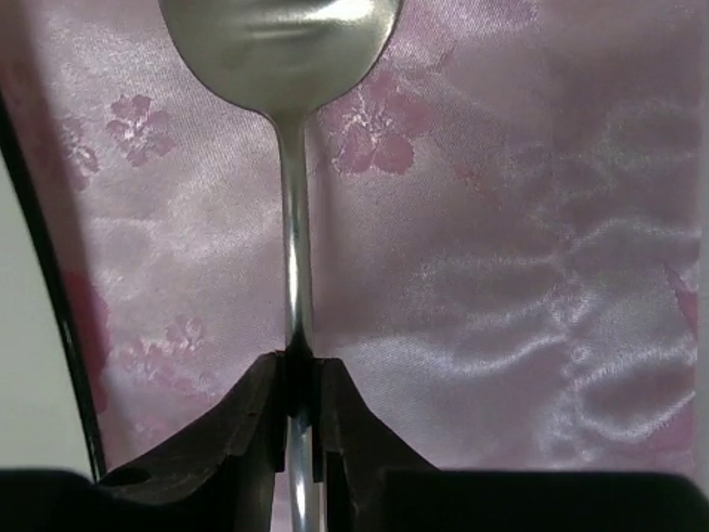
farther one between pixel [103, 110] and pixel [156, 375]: Pixel [156, 375].
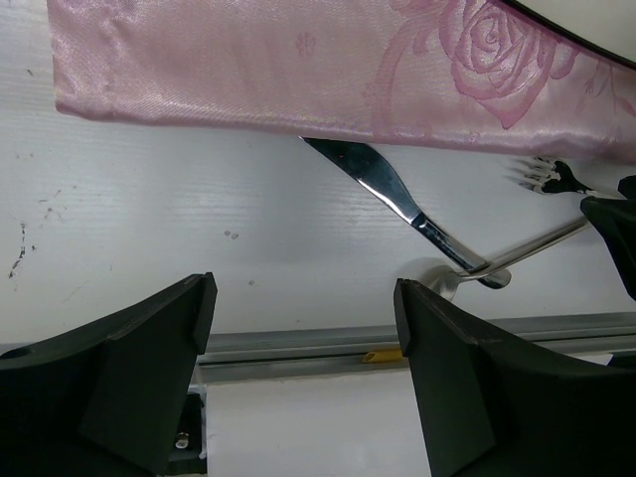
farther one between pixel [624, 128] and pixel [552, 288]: Pixel [552, 288].
